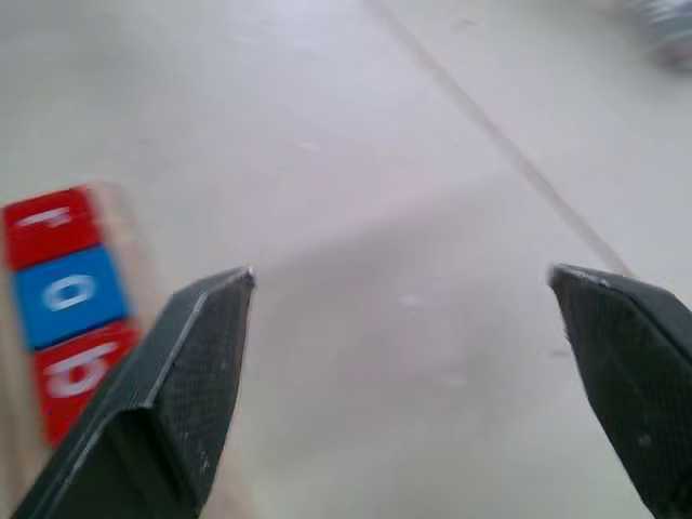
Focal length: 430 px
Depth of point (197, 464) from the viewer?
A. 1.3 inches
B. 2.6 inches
B.
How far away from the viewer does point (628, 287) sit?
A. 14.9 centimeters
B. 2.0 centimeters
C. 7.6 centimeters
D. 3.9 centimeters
C.
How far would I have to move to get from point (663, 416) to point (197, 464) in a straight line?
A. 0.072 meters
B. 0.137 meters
A.
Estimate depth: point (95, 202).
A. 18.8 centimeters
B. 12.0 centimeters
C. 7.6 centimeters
A.
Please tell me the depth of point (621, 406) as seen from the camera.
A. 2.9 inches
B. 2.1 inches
A.
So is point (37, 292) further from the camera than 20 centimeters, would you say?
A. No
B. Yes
A.
